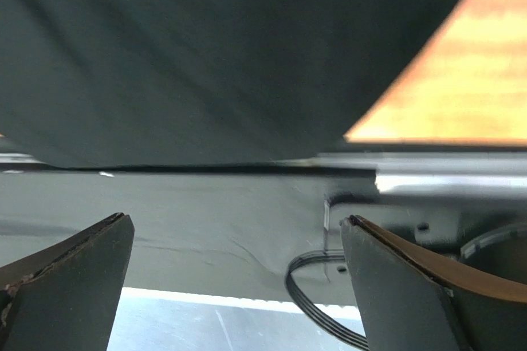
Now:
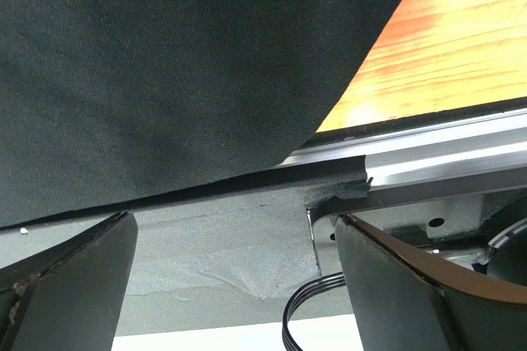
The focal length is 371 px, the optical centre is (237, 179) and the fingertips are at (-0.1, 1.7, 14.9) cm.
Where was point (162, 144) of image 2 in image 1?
[234, 125]
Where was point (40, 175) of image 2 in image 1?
[141, 131]
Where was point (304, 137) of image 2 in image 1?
[335, 137]
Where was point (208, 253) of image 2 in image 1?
[240, 222]
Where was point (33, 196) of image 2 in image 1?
[128, 147]
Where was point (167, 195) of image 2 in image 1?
[221, 167]
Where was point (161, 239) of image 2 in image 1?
[206, 203]
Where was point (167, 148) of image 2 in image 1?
[236, 128]
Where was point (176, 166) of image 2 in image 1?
[239, 144]
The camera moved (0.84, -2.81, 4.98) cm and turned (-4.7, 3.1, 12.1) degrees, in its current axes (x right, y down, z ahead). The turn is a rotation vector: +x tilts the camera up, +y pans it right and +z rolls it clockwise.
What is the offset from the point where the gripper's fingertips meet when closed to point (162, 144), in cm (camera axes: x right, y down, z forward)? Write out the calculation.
In image 1: (234, 125)
Lens distortion: small
Corrected for the turn = (234, 125) rotated by (4.7, -3.1, -12.1) degrees = (199, 98)
Shift in y = 98 − 144 = -46 px
Pixels from centre = 98 − 179 = -81 px
Depth = (focal length × move down − pixels from centre × move ahead) ÷ shift = (371 × (-2.81) − (-81) × 4.98) ÷ (-46) = (-1042.51 − (-403.38)) ÷ (-46) = -639.13 ÷ (-46) = 13.9 cm
Right of the camera = (x − centre x) × depth ÷ focal length = (162 − 237) × 13.9 ÷ 371 = -2.8 cm
Down from the camera = (y − centre y) × depth ÷ focal length = (144 − 179) × 13.9 ÷ 371 = -1.3 cm
Offset = (right, down, depth) − fingertips = (-2.8, -1.3, 13.9) − (-0.1, 1.7, 14.9) = (-2.7, -3.0, -1.0) cm
If I closed now, would that point be between the fingertips? no
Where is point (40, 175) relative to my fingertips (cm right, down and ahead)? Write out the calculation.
In image 1: (141, 131)
Lens distortion: small
Corrected for the turn = (141, 131) rotated by (4.7, -3.1, -12.1) degrees = (107, 123)
Shift in x = 107 − 40 = 67 px
Pixels from centre = 107 − 237 = -130 px
Depth = (focal length × move right − pixels from centre × move ahead) ÷ shift = (371 × 0.84 − (-130) × 4.98) ÷ 67 = (311.64 − (-647.4)) ÷ 67 = 959.04 ÷ 67 = 14.3 cm
Right of the camera = (x − centre x) × depth ÷ focal length = (40 − 237) × 14.3 ÷ 371 = -7.6 cm
Down from the camera = (y − centre y) × depth ÷ focal length = (175 − 179) × 14.3 ÷ 371 = -0.2 cm
Offset = (right, down, depth) − fingertips = (-7.6, -0.2, 14.3) − (-0.1, 1.7, 14.9) = (-7.5, -1.9, -0.6) cm
If I closed now, would that point be between the fingertips? no
